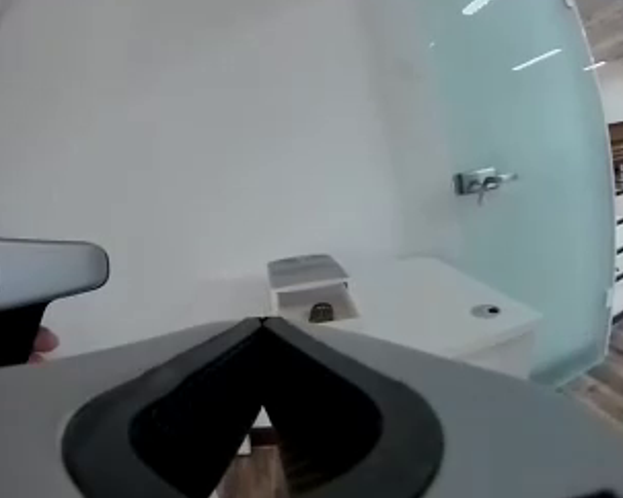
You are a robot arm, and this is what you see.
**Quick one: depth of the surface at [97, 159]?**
The depth is 961mm.

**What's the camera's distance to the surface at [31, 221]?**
Roughly 983mm from the viewpoint.

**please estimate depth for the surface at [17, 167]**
I'd say 924mm.

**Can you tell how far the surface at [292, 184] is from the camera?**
It's roughly 1057mm from the lens.

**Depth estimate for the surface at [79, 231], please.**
Approximately 1014mm.

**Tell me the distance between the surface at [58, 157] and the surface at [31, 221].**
About 305mm, straight-line.

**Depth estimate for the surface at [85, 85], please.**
Around 886mm.

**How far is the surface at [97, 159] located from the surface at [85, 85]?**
My estimate is 310mm.

